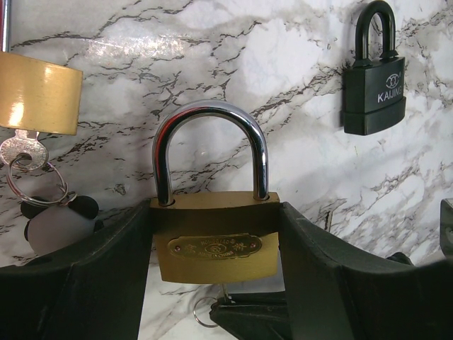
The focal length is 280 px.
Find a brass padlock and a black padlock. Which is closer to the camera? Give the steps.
Brass padlock: at (216, 237), depth ≈ 14.2 cm
Black padlock: at (375, 98), depth ≈ 19.7 cm
Comparison: 14.2 < 19.7
Closer: brass padlock
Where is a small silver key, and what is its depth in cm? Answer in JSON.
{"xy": [24, 144], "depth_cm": 10.7}
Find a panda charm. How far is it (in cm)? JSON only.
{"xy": [55, 227], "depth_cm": 11.0}
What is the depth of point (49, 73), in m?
0.10
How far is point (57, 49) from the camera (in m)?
0.11
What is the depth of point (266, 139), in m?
0.19
